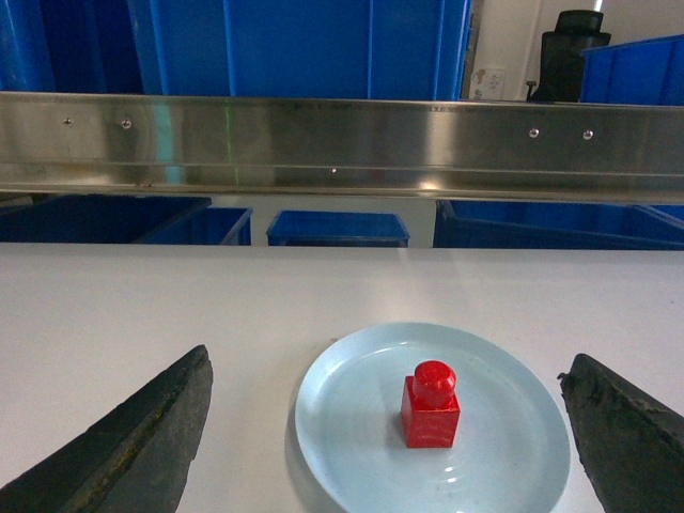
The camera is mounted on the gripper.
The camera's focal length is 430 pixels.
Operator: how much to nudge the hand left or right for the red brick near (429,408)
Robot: Roughly 3.9 cm right.
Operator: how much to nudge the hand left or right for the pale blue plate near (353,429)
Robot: Roughly 1.0 cm left.
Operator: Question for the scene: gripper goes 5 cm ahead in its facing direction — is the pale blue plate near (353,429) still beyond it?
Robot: Yes.
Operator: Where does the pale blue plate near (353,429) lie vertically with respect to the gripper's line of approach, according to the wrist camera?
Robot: 18.3 cm down relative to the gripper axis.
